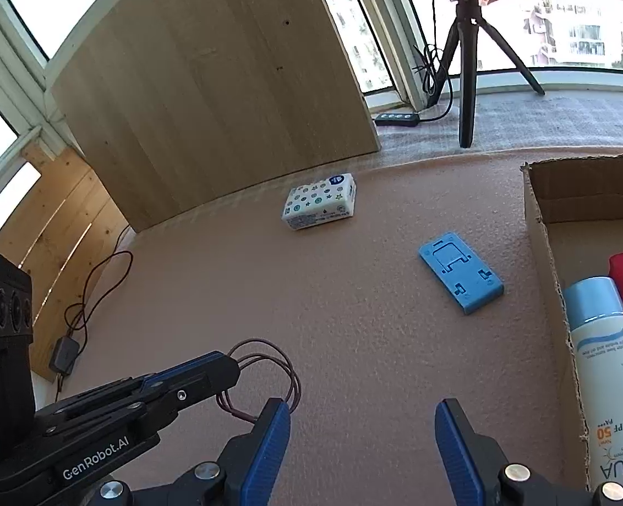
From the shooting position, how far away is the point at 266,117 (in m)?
0.438

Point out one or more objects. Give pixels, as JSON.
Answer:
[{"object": "brown cardboard box", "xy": [540, 245]}]

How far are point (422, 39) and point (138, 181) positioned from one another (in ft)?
1.729

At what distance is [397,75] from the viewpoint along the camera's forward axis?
444mm

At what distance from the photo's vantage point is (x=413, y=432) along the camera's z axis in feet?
0.603

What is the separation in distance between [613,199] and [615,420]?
18.6 centimetres

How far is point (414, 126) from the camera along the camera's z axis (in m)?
0.433

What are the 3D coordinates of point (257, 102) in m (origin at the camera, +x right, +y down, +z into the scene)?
(-0.077, -0.205, 0.426)

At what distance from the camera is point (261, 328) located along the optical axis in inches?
12.15

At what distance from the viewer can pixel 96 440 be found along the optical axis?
0.086 meters

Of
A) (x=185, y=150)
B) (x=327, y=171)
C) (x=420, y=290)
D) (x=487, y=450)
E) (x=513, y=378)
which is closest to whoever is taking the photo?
(x=487, y=450)

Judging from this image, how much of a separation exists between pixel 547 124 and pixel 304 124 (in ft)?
1.014

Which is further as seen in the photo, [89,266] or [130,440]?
[89,266]

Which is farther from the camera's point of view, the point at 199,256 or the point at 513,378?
the point at 199,256

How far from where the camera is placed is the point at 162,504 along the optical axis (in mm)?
58

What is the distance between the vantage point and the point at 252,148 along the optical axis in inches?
18.66

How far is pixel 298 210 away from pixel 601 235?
28.8 cm

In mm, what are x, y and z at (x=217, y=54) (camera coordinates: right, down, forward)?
(-135, -274, 392)
